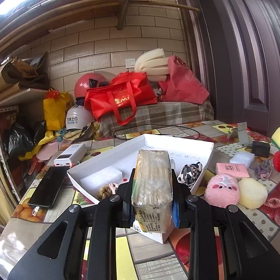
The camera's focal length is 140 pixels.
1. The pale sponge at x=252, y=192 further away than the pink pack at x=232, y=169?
Nope
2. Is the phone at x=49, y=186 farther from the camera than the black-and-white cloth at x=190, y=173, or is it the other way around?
The phone is the more distant one.
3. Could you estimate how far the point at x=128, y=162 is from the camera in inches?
Roughly 14.8 inches from the viewpoint.
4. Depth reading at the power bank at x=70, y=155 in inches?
It's about 15.0 inches away.
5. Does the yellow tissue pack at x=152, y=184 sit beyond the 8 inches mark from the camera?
Nope
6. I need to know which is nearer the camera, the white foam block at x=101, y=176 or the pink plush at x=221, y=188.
That would be the pink plush.
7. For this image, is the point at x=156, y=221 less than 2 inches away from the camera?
Nope
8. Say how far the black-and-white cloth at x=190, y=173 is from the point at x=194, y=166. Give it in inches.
Looks like 0.7 inches.
